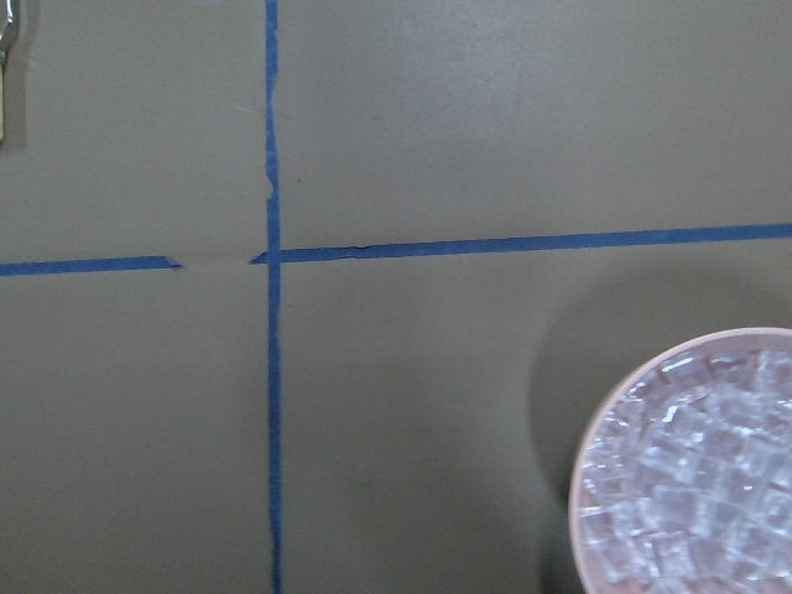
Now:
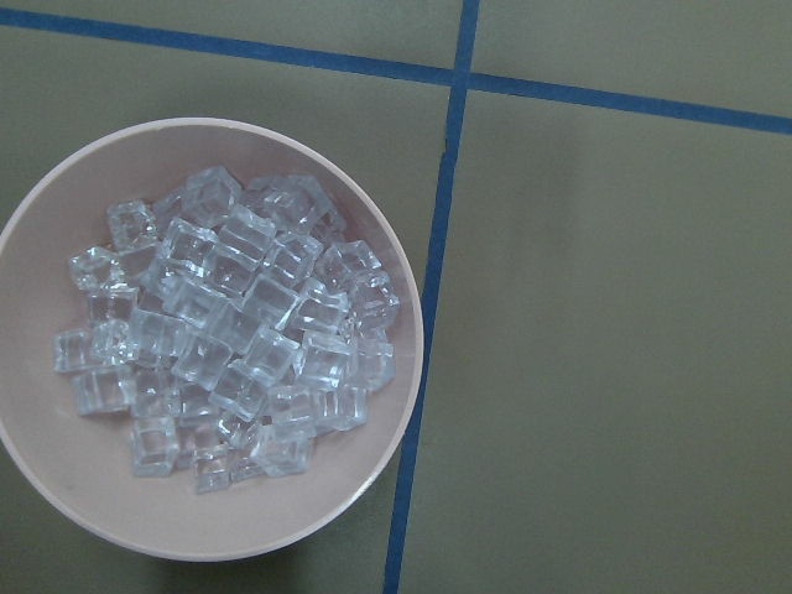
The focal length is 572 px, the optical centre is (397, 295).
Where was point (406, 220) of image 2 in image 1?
out of view
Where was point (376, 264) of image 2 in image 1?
out of view
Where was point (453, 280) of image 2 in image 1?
out of view
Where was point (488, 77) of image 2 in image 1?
out of view
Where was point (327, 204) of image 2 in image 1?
out of view
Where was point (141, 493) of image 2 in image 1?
out of view
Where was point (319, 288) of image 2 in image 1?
out of view
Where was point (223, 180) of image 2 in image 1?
[695, 361]
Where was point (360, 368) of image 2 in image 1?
out of view
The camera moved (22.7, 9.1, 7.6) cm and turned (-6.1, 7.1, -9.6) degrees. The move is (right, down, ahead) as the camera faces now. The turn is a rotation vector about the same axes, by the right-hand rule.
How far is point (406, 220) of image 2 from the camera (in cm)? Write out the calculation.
Match in image 1: out of view, so can't triangulate
Estimated depth ≈ 35.4 cm
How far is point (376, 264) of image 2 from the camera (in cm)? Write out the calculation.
Match in image 1: out of view, so can't triangulate
Estimated depth ≈ 30.1 cm
